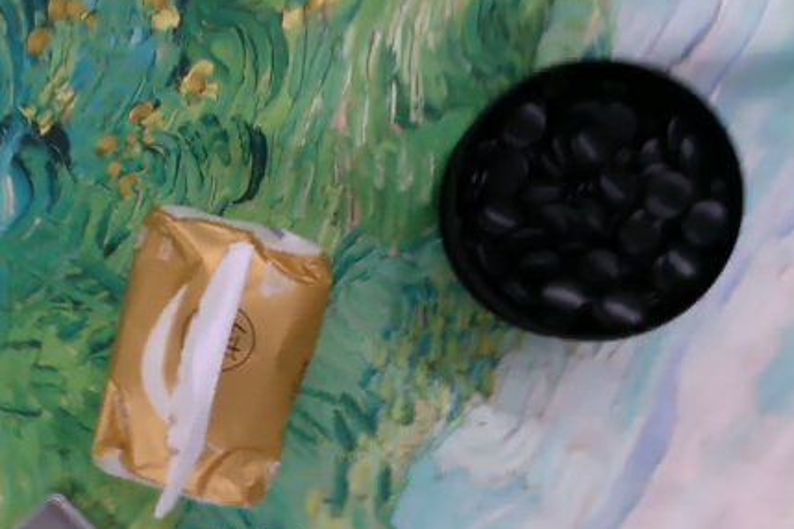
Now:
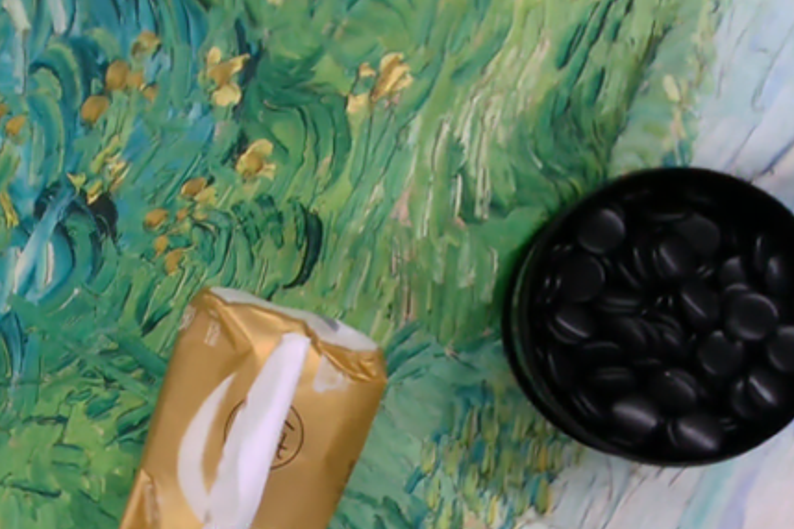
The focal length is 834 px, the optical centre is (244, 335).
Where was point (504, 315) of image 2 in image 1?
[441, 214]
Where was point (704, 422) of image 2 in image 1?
[629, 298]
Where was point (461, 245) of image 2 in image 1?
[399, 150]
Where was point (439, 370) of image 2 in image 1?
[385, 271]
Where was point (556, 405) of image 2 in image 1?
[489, 293]
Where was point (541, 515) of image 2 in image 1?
[486, 398]
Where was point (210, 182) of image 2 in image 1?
[156, 105]
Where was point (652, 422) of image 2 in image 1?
[579, 301]
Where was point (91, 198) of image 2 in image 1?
[43, 129]
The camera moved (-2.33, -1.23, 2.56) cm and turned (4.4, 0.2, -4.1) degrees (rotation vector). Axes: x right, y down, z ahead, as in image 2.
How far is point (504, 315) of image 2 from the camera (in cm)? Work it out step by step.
Match in image 1: (441, 214)
Lens distortion: small
Corrected for the turn = (441, 214) rotated by (-4.4, -0.2, 4.1) degrees = (442, 293)
Disparity in x = 442 − 504 = -62 px
Pixels from centre = 442 − 244 = 198 px
Depth = (focal length × move right − pixels from centre × move ahead) ÷ disparity = (834 × (-2.33) − 198 × 2.56) ÷ (-62) = (-1943.22 − 506.88) ÷ (-62) = -2450.1 ÷ (-62) = 39.5 cm
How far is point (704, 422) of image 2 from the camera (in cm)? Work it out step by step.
Match in image 1: (629, 298)
Lens distortion: small
Corrected for the turn = (629, 298) rotated by (-4.4, -0.2, 4.1) degrees = (625, 390)
Disparity in x = 625 − 704 = -79 px
Pixels from centre = 625 − 244 = 381 px
Depth = (focal length × move right − pixels from centre × move ahead) ÷ disparity = (834 × (-2.33) − 381 × 2.56) ÷ (-79) = (-1943.22 − 975.36) ÷ (-79) = -2918.58 ÷ (-79) = 36.9 cm
